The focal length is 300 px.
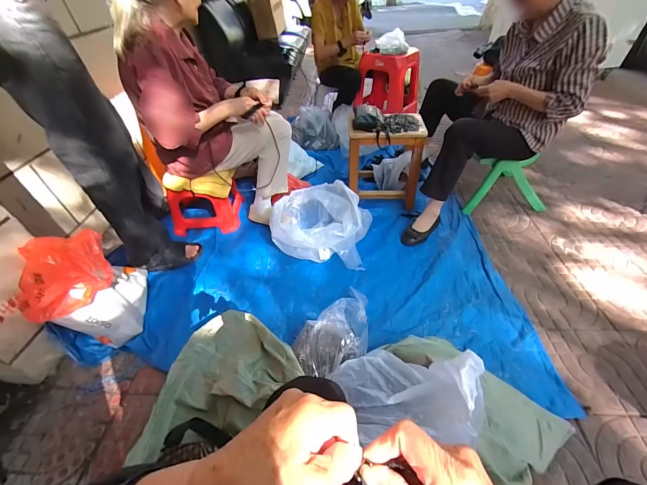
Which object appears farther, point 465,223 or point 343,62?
point 343,62

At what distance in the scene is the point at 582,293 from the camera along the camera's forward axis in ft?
3.333

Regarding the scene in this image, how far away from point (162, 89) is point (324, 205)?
731 millimetres

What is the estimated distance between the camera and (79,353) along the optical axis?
3.093 ft

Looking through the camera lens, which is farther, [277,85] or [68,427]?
[277,85]

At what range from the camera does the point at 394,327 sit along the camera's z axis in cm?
99.0

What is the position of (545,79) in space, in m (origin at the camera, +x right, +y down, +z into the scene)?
(0.771, -0.568, 1.038)

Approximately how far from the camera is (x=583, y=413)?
0.747m

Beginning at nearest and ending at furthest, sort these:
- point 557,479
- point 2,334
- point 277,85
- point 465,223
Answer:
point 557,479 → point 2,334 → point 465,223 → point 277,85

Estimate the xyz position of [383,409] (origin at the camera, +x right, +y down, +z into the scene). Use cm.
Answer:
(13.5, 37.7, 67.5)

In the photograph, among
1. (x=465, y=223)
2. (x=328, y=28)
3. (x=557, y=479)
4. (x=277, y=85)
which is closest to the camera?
(x=557, y=479)

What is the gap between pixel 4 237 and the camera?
0.793 metres

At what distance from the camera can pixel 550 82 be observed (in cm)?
102.9

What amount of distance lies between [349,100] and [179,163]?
1.423m

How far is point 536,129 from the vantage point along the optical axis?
1.115m

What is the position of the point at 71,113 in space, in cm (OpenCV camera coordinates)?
(-69.2, -35.3, 82.0)

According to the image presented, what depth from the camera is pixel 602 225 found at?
1.269 m

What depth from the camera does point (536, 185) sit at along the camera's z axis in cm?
155.8

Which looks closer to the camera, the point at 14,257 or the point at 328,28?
the point at 14,257

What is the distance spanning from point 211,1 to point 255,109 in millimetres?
1571

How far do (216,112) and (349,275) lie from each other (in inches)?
29.87

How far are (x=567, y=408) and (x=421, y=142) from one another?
3.199ft

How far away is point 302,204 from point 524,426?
1.063m
